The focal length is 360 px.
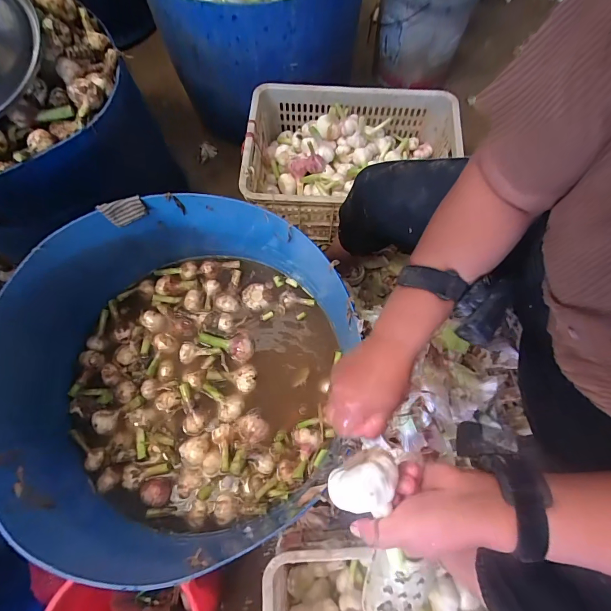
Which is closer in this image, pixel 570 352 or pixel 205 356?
pixel 570 352

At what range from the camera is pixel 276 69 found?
3.115ft

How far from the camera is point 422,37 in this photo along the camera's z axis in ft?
3.482

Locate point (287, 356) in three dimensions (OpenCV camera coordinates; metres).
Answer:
(-0.040, 0.112, 0.788)

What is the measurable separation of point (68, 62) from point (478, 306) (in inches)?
34.34

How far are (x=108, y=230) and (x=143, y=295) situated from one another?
19.6 cm

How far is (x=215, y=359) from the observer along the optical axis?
2.550 feet

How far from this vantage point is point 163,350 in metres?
0.788

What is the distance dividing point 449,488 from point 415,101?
3.207ft

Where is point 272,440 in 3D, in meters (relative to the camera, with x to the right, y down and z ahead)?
(-0.068, 0.272, 0.724)

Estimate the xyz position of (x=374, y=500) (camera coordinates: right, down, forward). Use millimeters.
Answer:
(58, 164, 301)

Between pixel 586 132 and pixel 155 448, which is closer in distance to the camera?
pixel 586 132

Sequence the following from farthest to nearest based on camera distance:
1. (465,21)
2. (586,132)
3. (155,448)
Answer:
(465,21) → (155,448) → (586,132)

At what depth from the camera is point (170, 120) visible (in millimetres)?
1449

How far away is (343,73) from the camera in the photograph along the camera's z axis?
115.8cm

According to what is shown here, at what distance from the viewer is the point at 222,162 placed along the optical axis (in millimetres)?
1258

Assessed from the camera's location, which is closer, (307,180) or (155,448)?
(155,448)

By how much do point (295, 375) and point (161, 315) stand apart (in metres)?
0.337

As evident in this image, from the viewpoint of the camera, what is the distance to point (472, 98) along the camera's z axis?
4.431 feet

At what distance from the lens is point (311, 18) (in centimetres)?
85.2

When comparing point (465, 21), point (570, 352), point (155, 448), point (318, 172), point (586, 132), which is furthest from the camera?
point (465, 21)

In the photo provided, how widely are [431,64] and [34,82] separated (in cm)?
107.8

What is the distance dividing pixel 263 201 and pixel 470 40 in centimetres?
111.2
